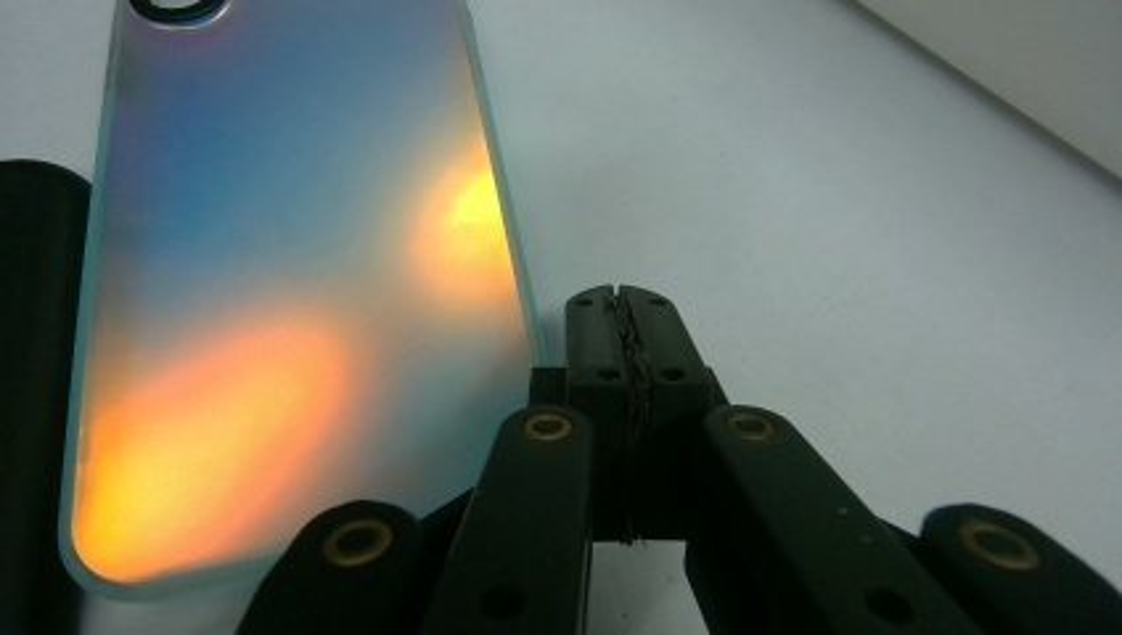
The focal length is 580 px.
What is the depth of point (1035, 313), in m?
0.130
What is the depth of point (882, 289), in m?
0.127
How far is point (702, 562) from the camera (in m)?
0.072
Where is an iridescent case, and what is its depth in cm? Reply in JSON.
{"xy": [310, 339], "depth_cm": 10.5}
